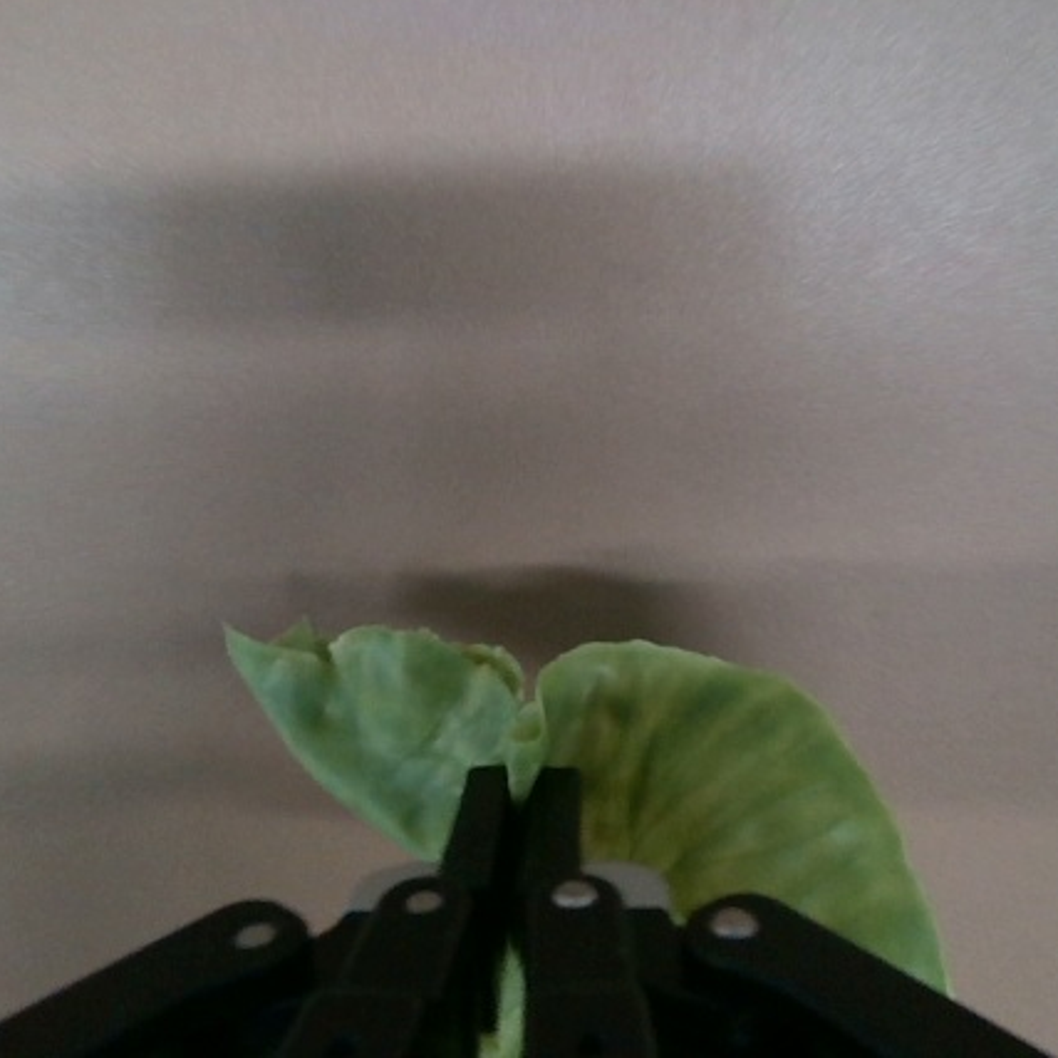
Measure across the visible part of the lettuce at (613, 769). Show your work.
True size ~ 11.7 cm
Edges: (241, 675), (899, 842)
Apparent size = sqrt((899 - 241)**2 + (842 - 675)**2) = 679 px
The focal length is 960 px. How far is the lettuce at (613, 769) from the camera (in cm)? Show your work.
Distance from the camera = focal length * true size / apparent size = 960 * 11.7 / 679 = 16.5 cm
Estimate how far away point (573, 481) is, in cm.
21.4
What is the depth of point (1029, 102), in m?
0.19
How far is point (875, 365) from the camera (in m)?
0.20
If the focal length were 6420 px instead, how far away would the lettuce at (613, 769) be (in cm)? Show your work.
Distance from the camera = focal length * true size / apparent size = 6420 * 11.7 / 679 = 110.6 cm
